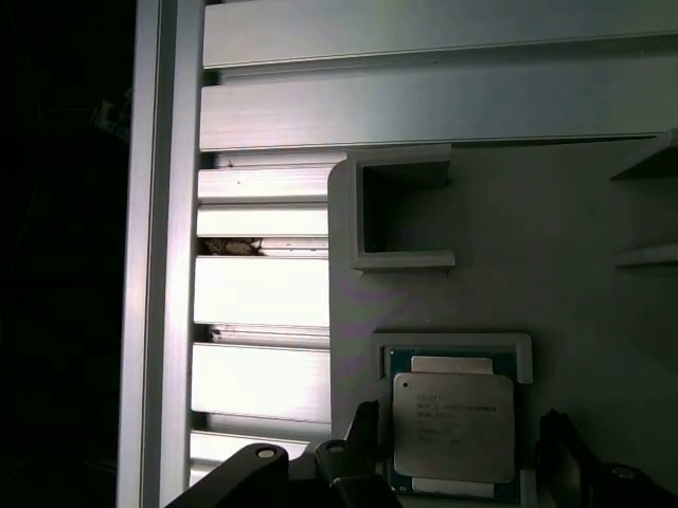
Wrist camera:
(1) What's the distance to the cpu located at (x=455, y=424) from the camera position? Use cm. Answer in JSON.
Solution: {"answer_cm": 14.2}
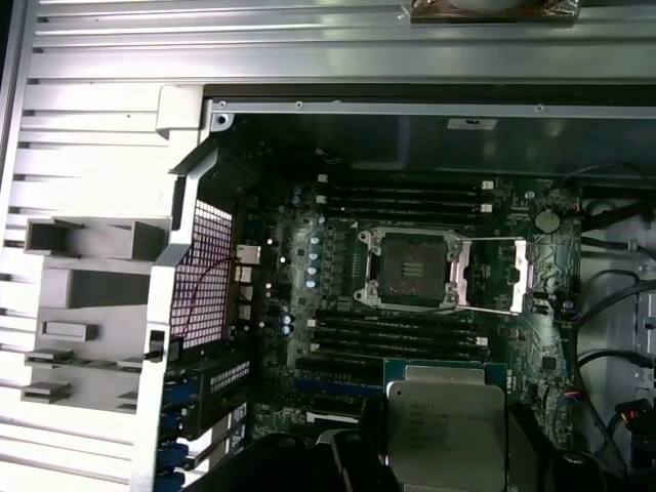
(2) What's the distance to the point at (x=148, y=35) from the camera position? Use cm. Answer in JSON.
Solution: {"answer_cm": 44.5}
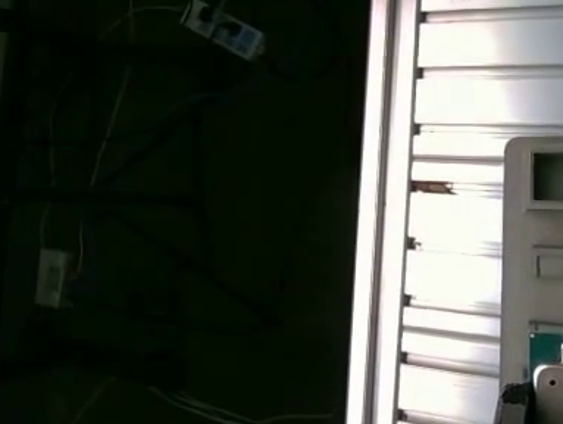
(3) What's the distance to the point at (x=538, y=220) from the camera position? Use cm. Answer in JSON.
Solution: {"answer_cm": 34.3}
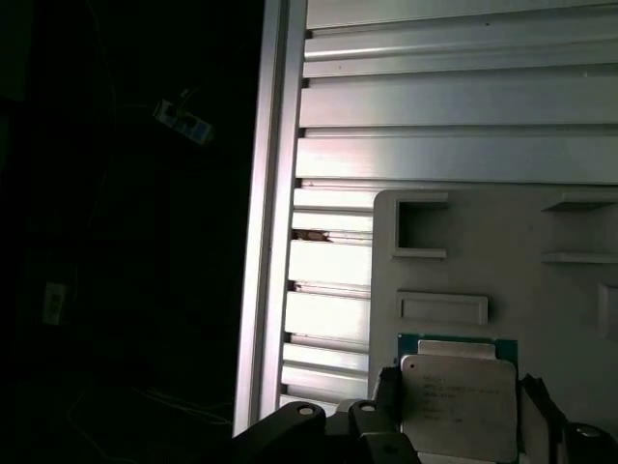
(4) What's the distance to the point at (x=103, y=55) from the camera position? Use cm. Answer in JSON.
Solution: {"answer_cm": 143.8}
